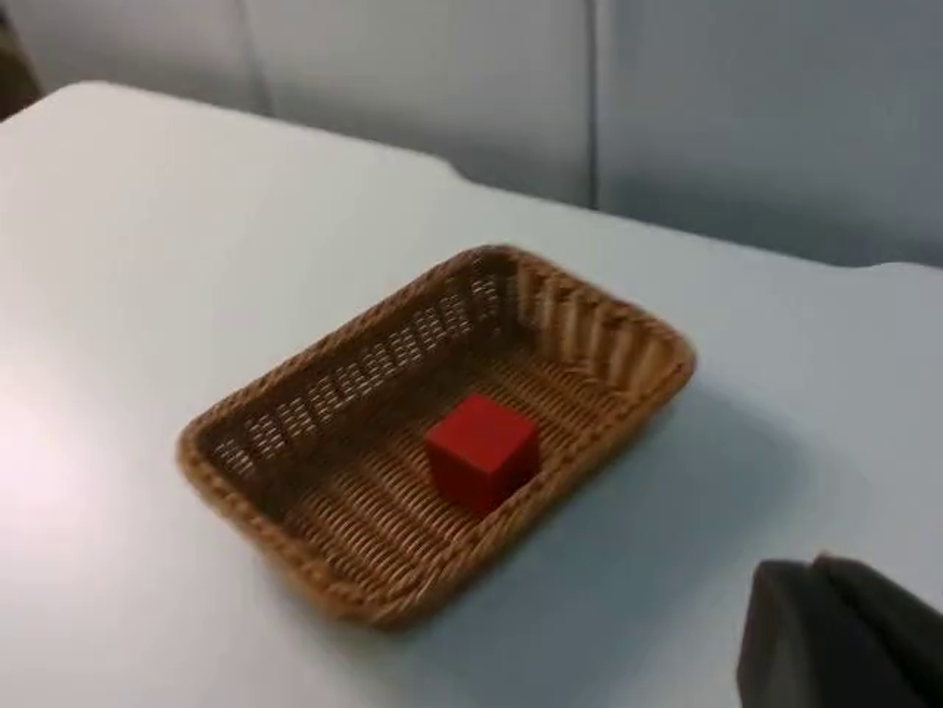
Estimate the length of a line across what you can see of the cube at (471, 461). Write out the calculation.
Real size ≈ 7.1 cm
Opposite edges: (439, 490), (524, 415)
Size in pixels = √((524 - 439)² + (490 - 415)²) = 113 px
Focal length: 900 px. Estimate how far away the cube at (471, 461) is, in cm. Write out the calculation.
Distance = focal length · real size / size in pixels = 900 · 7.1 / 113 = 56.5 cm
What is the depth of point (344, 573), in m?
0.522
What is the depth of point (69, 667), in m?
0.502
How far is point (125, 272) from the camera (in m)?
0.768
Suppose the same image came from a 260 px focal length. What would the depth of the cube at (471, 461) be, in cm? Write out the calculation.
Distance = focal length · real size / size in pixels = 260 · 7.1 / 113 = 16.3 cm
